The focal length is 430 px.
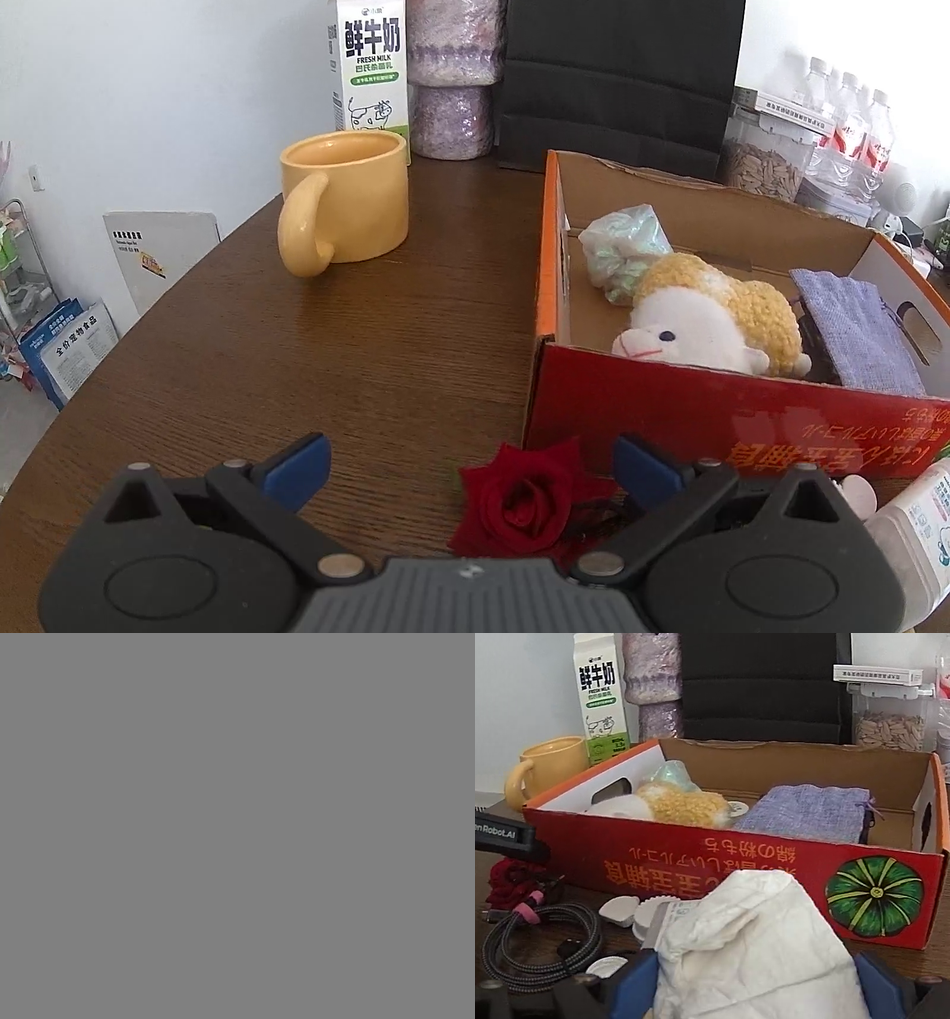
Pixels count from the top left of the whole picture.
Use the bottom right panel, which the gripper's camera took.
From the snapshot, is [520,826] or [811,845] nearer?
[811,845]

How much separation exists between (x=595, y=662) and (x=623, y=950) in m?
0.537

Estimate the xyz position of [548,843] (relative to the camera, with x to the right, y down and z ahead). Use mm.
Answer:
(-138, 13, 345)

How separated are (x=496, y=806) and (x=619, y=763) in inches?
10.56

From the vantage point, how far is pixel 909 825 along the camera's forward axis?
0.398m

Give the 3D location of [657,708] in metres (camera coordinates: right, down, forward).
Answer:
(-0.094, -0.199, 0.709)

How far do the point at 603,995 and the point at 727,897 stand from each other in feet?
0.215

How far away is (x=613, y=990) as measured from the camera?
97mm

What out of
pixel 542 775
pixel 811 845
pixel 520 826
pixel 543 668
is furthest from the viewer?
pixel 543 668

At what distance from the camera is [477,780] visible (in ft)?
4.033

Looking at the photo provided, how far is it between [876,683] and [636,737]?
46.0 centimetres

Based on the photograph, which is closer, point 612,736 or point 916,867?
point 916,867

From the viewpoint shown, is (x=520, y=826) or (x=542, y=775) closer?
(x=520, y=826)

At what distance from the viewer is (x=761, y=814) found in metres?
0.338

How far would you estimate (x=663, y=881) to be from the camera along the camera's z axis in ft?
0.998

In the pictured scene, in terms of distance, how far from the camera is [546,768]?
523 mm

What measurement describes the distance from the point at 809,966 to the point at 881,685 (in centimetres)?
47.7

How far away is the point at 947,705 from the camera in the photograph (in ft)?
1.776

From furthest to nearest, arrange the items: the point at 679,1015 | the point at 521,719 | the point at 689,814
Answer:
the point at 521,719 → the point at 689,814 → the point at 679,1015

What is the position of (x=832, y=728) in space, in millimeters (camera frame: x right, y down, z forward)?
(164, -139, 576)

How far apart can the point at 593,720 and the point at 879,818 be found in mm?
491

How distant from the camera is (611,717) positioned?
0.696m

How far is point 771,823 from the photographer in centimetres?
32.5
